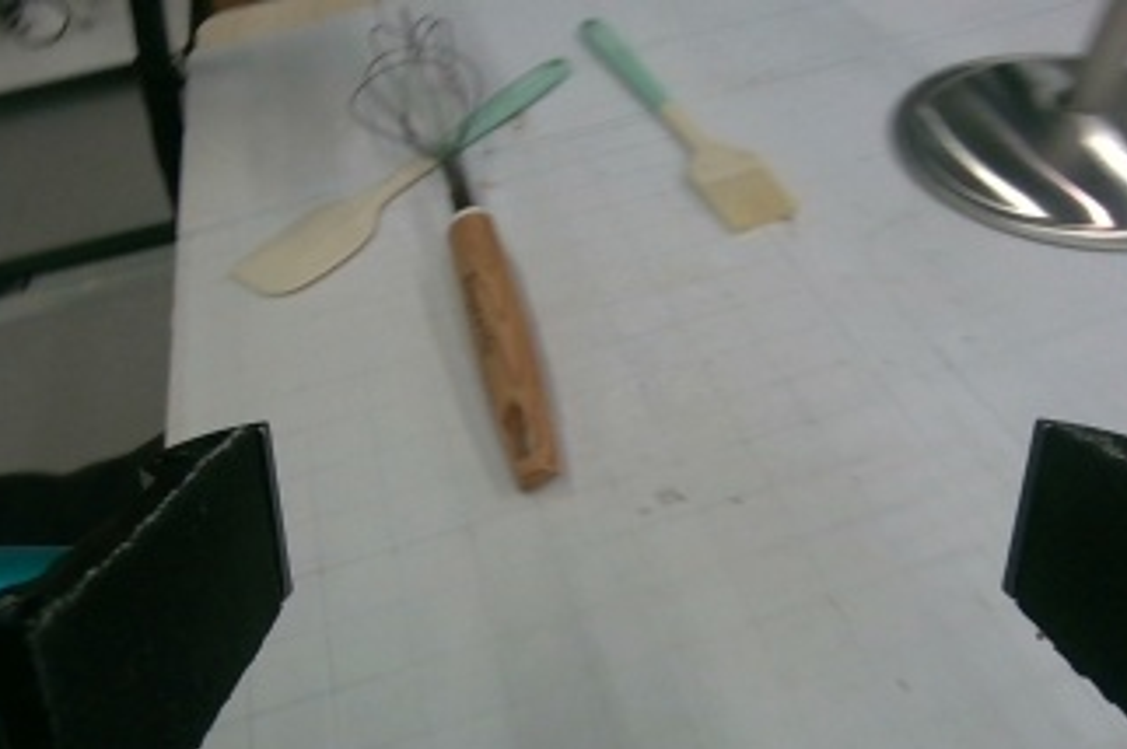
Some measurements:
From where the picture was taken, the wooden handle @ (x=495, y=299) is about 271 mm away.
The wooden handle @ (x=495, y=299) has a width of 20 mm.
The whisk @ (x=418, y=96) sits 411 mm from the camera.
